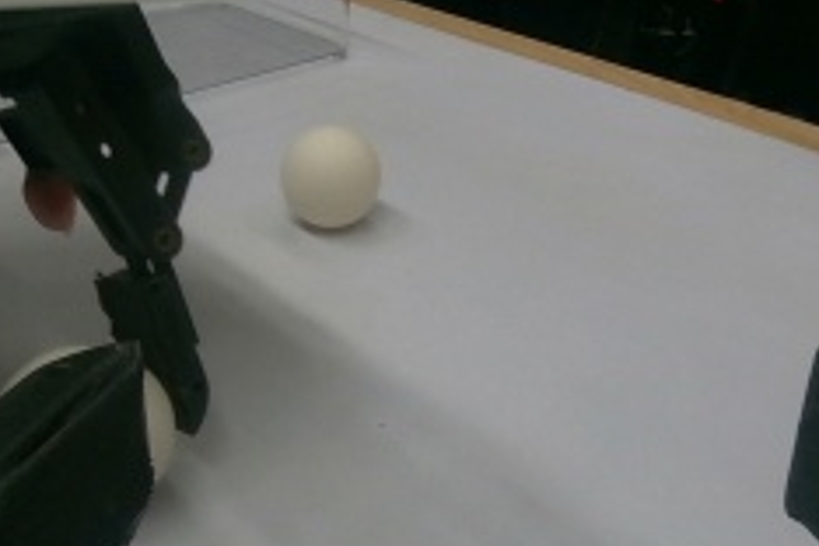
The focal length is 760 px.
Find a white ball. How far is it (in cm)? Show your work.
Pixel: (334, 166)
Opposite edges: (281, 176), (379, 176)
Size in the image = 379 - 281 = 98 px
Physical size ~ 3.8 cm
Distance = focal length * physical size / size in the image = 760 * 3.8 / 98 = 29.5 cm
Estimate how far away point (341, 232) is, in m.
0.31
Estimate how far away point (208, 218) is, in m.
0.31
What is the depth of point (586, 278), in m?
0.29
